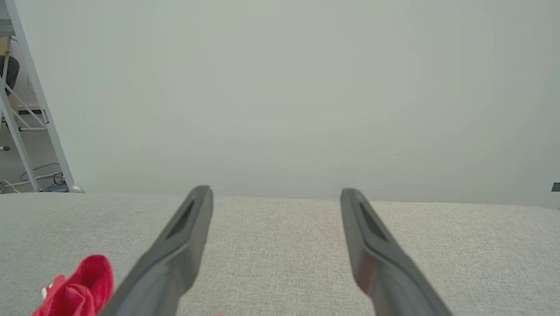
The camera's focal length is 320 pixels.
3D distance between pixel (267,54) and pixel (155,301) (m)	0.616
pixel (505,16) range from camera (m)	0.552
dist pixel (218,12) to pixel (216,177) (m)	0.363
